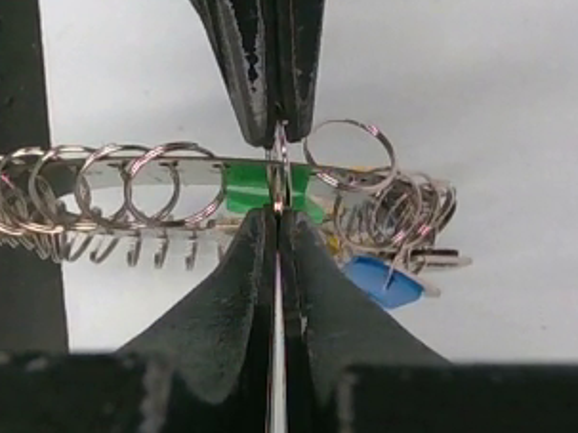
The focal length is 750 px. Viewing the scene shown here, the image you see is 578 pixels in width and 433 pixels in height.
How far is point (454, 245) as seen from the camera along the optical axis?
0.333 meters

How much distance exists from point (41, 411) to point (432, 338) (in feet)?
0.995

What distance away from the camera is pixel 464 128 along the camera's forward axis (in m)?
0.343

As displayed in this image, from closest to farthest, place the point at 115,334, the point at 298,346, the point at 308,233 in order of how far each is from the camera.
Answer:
the point at 298,346
the point at 308,233
the point at 115,334

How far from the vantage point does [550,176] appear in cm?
34.2

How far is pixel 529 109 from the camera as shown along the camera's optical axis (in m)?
0.347

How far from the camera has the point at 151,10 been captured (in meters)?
0.344

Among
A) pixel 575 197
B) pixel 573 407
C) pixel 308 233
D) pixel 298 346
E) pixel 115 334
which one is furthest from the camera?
pixel 575 197

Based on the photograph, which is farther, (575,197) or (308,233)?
(575,197)

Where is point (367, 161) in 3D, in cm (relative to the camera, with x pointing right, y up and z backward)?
(3.5, 2.5, -33.7)

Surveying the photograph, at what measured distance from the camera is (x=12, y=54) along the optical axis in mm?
340

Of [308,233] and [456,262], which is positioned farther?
[456,262]

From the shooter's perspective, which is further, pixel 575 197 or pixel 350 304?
pixel 575 197

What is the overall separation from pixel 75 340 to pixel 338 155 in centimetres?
13.8

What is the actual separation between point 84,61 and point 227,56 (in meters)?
0.219

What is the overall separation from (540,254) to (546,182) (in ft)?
0.110

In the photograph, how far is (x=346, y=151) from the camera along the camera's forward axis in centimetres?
33.7

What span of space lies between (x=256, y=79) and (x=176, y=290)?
19.7cm

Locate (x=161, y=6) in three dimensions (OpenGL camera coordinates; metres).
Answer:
(-0.060, 0.099, -0.344)

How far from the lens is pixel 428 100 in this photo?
344 millimetres

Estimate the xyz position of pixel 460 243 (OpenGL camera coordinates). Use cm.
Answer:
(7.6, -1.1, -33.4)

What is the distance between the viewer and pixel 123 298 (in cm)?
32.1
